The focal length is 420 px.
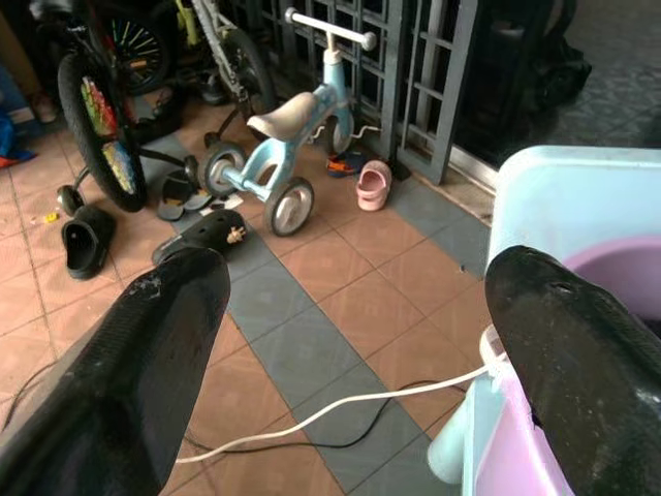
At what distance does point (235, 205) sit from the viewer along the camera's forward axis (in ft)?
4.340

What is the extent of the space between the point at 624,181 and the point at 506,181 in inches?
3.98

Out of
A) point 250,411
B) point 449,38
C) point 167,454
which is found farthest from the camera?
point 449,38

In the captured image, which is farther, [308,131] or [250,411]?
[308,131]

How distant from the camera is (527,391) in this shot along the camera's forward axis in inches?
3.43

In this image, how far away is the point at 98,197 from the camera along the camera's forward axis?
4.455ft

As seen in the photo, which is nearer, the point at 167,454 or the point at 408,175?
the point at 167,454

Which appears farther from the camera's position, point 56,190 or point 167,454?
point 56,190

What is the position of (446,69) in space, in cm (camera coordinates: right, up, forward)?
(30.7, 48.5, 114.6)

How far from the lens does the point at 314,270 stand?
3.766 feet

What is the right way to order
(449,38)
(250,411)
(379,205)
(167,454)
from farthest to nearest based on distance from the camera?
(379,205) > (449,38) > (250,411) > (167,454)

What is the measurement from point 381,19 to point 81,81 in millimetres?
823

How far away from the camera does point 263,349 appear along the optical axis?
1.000 metres

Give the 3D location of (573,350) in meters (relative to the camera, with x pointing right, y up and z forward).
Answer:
(0.040, -0.017, 0.069)

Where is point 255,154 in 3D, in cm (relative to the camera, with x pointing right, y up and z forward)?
(-23.2, 27.3, 124.1)

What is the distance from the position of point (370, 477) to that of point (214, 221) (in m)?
0.734

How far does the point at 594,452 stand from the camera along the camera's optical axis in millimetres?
66

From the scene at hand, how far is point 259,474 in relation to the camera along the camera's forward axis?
82.4 centimetres

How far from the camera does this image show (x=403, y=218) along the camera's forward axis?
49.77 inches

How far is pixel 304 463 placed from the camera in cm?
83.6

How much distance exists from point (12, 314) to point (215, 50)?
103.6 centimetres

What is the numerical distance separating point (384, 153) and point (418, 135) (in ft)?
0.420

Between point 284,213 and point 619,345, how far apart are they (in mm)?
1117
